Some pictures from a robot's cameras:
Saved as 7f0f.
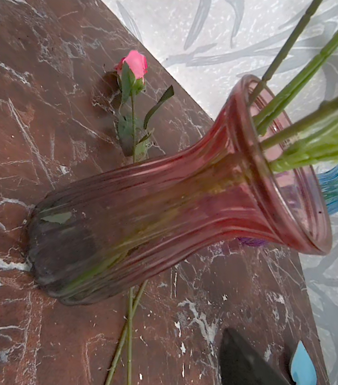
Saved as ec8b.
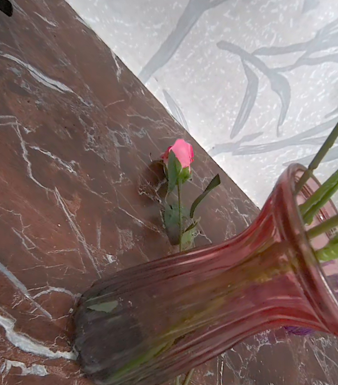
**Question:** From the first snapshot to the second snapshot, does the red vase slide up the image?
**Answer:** No

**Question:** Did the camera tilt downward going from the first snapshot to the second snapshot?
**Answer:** No

